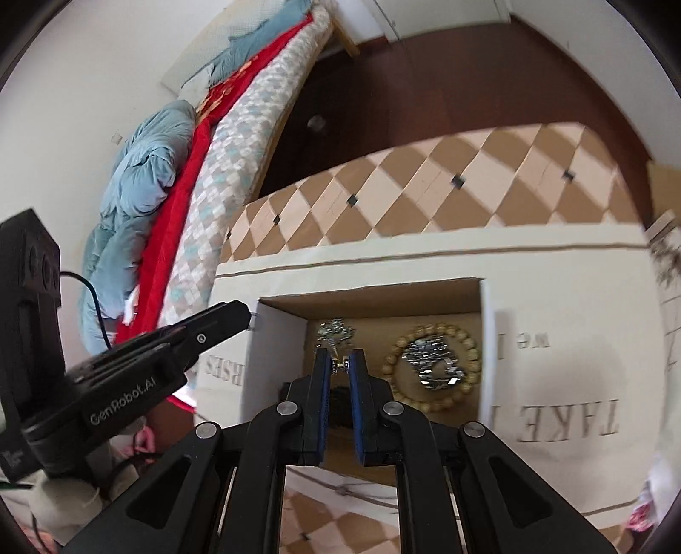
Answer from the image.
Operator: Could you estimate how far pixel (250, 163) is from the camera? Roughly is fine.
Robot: approximately 55 cm
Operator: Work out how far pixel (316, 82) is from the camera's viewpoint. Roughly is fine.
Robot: approximately 145 cm
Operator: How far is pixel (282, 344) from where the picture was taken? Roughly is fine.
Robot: approximately 24 cm
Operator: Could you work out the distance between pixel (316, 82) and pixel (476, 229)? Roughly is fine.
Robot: approximately 191 cm
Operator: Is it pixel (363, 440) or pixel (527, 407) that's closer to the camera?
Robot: pixel (363, 440)
